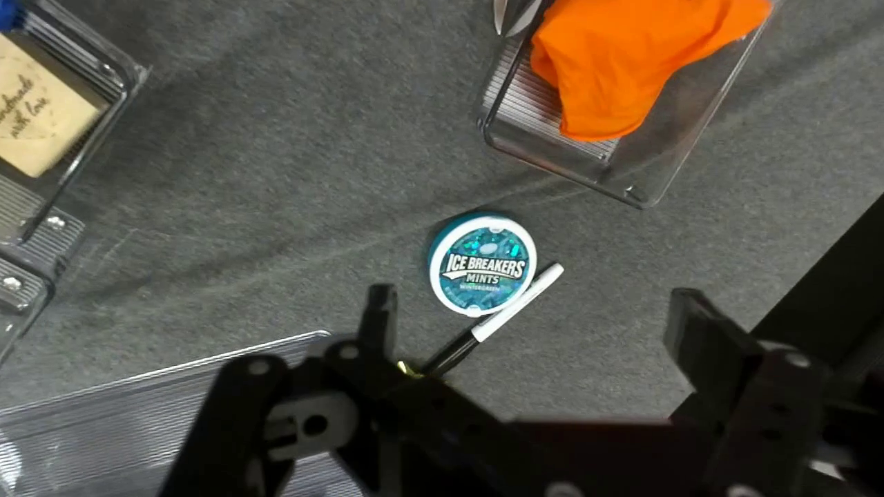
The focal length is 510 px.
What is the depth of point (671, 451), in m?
0.090
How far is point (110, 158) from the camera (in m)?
0.292
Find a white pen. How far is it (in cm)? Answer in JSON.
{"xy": [449, 356], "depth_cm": 40.5}
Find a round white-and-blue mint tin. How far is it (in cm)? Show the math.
Pixel: (483, 252)
Edges: (435, 293), (527, 231)
Size in pixels = sqrt((527 - 435)**2 + (293 - 231)**2) = 111 px
Real size ~ 7.8 cm
Depth = focal length * real size / size in pixels = 510 * 7.8 / 111 = 35.8 cm
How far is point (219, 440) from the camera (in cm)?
8.6
